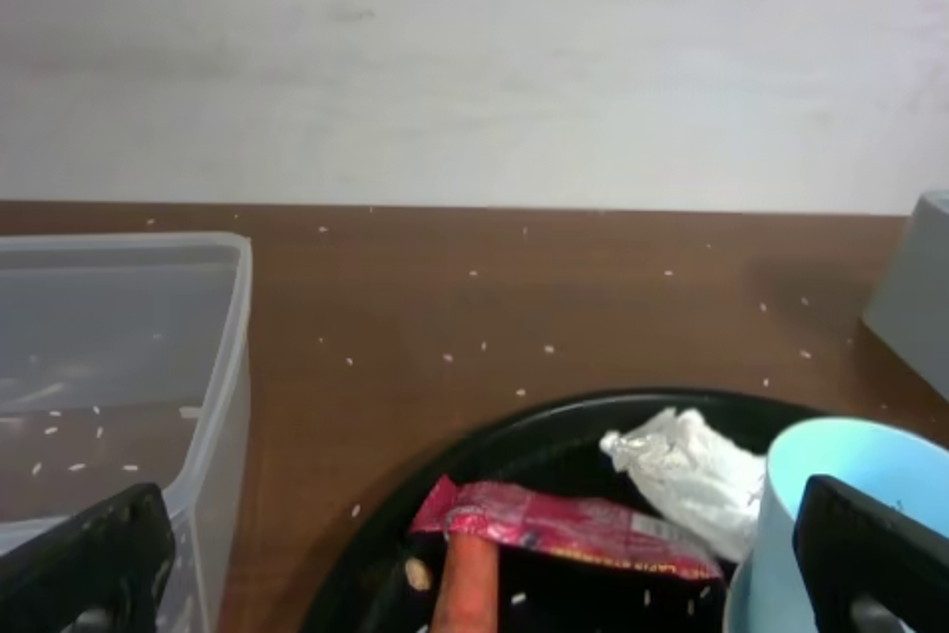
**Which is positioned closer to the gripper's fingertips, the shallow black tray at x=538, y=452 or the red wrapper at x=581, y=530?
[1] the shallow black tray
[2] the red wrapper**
2

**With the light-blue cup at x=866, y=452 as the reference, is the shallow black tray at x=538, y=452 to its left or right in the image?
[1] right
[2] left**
2

